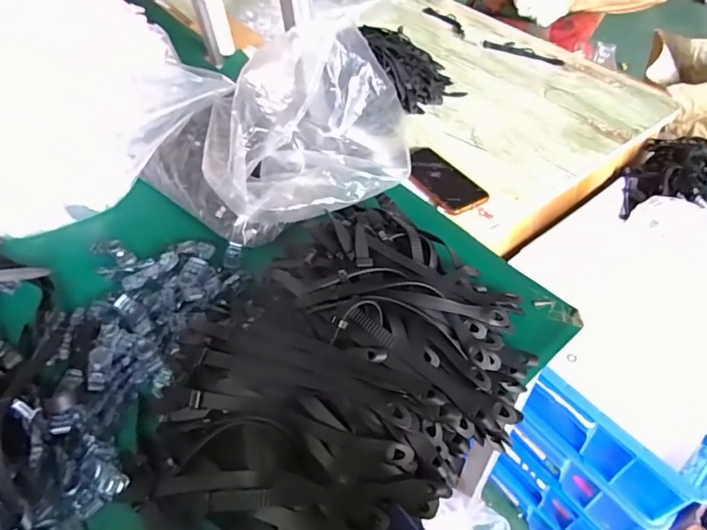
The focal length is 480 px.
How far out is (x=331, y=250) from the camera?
19.17 inches

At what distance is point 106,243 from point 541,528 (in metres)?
1.01

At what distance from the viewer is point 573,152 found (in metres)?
0.80

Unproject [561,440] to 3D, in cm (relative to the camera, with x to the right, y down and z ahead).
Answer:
(33.5, 28.2, 73.4)

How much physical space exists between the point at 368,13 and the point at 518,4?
388mm

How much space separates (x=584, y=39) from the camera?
1.35 m

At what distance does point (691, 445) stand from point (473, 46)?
0.93m

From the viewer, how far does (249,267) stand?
1.843 ft

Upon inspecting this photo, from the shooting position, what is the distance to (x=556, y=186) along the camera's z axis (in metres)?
0.75

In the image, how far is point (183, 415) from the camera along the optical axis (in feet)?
1.36

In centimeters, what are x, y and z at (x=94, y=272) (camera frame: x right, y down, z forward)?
(-28.7, 0.9, 56.5)

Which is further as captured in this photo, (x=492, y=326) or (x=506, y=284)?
(x=506, y=284)

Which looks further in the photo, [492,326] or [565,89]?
[565,89]

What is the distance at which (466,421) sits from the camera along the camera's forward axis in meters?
0.40

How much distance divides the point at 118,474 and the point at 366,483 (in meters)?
0.20

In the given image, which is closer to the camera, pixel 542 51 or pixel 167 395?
pixel 167 395

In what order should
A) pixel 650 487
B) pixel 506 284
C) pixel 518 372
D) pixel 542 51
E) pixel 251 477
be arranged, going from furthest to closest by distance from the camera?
pixel 542 51, pixel 650 487, pixel 506 284, pixel 518 372, pixel 251 477

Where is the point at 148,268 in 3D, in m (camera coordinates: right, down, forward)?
(-0.223, 0.004, 0.549)

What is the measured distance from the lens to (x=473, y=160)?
2.613ft

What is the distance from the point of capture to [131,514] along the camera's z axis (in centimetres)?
39.2

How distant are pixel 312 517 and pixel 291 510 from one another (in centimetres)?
1.7

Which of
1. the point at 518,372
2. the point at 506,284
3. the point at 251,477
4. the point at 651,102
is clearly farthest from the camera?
the point at 651,102

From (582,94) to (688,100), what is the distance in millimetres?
439
